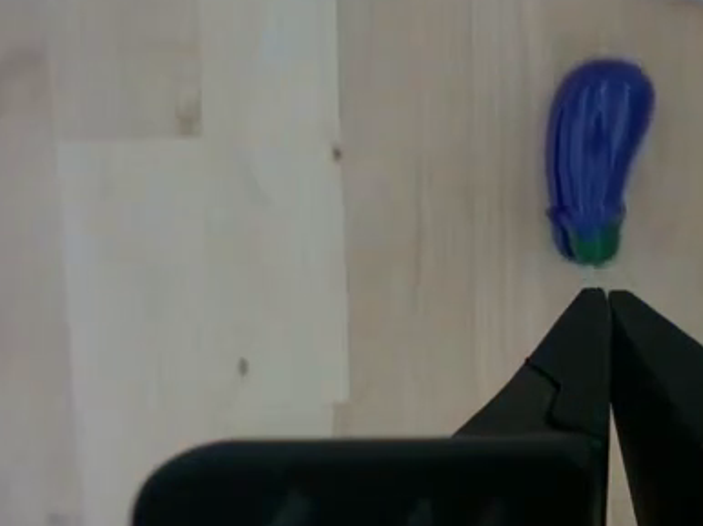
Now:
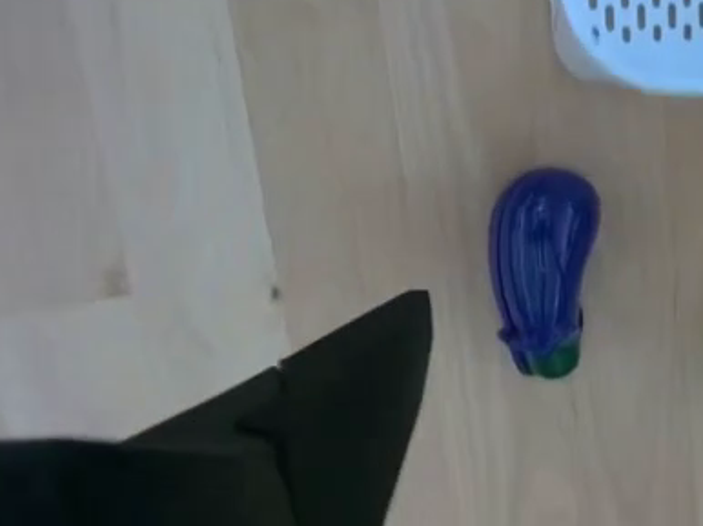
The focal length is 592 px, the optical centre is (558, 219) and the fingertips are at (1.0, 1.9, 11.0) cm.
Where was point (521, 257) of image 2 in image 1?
[579, 135]
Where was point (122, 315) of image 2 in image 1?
[189, 155]
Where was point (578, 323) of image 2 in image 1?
[622, 209]
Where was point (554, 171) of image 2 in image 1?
[616, 62]
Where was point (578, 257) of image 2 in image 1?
[629, 144]
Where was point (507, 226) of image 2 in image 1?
[569, 106]
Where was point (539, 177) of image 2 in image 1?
[602, 65]
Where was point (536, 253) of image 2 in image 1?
[592, 136]
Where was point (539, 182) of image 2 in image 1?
[602, 69]
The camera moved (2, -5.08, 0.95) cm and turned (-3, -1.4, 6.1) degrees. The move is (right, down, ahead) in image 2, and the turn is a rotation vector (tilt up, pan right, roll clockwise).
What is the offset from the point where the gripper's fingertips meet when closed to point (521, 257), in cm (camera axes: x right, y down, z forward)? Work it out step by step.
In image 1: (579, 135)
Lens distortion: small
Corrected for the turn = (579, 135) rotated by (3, 1.4, -6.1) degrees = (583, 101)
Shift in y = 101 - 257 = -156 px
Pixels from centre = 101 - 219 = -118 px
Depth = (focal length * move down - pixels from centre * move ahead) / shift = (592 * (-5.08) - (-118) * 0.95) / (-156) = (-3007.36 - (-112.1)) / (-156) = -2895.26 / (-156) = 18.6 cm
Right of the camera = (x - centre x) * depth / focal length = (521 - 558) * 18.6 / 592 = -1.2 cm
Down from the camera = (y - centre y) * depth / focal length = (257 - 219) * 18.6 / 592 = 1.2 cm
From the fingertips = (right, down, depth) - fingertips = (-1.2, 1.2, 18.6) - (1.0, 1.9, 11.0) = (-2.2, -0.7, 7.6) cm
Would closing now pinch that exact spot? no
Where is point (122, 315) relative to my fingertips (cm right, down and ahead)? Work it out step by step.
In image 1: (189, 155)
Lens distortion: small
Corrected for the turn = (189, 155) rotated by (3, 1.4, -6.1) degrees = (201, 163)
Shift in y = 163 - 315 = -152 px
Pixels from centre = 163 - 219 = -56 px
Depth = (focal length * move down - pixels from centre * move ahead) / shift = (592 * (-5.08) - (-56) * 0.95) / (-152) = (-3007.36 - (-53.2)) / (-152) = -2954.16 / (-152) = 19.4 cm
Right of the camera = (x - centre x) * depth / focal length = (122 - 558) * 19.4 / 592 = -14.3 cm
Down from the camera = (y - centre y) * depth / focal length = (315 - 219) * 19.4 / 592 = 3.1 cm
From the fingertips = (right, down, depth) - fingertips = (-14.3, 3.1, 19.4) - (1.0, 1.9, 11.0) = (-15.3, 1.2, 8.4) cm
Would closing now pinch that exact spot? no
